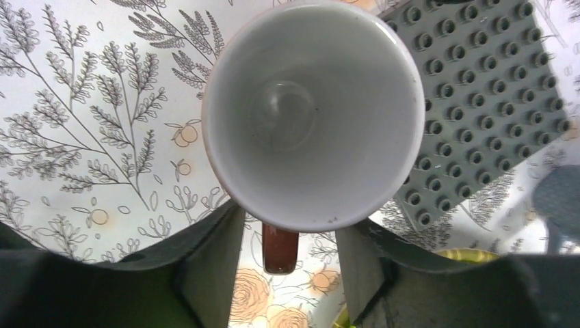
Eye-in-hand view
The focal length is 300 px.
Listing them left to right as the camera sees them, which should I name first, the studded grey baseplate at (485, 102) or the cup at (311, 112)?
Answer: the cup
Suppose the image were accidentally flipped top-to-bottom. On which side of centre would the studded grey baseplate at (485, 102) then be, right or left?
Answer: right
